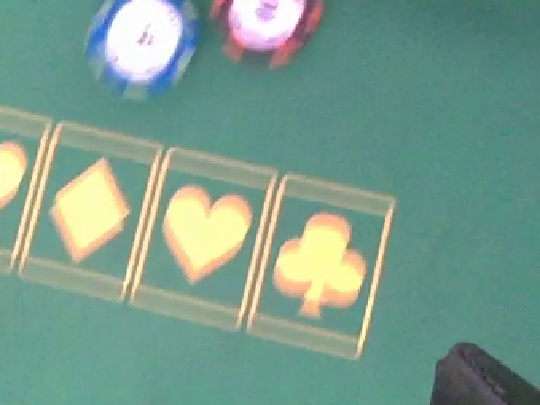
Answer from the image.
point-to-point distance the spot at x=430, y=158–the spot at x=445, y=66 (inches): 1.4
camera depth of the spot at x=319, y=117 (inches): 9.4
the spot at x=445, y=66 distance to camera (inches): 9.5
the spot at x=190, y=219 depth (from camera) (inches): 9.4
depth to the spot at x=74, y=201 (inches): 9.3
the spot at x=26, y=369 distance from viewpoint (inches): 9.3
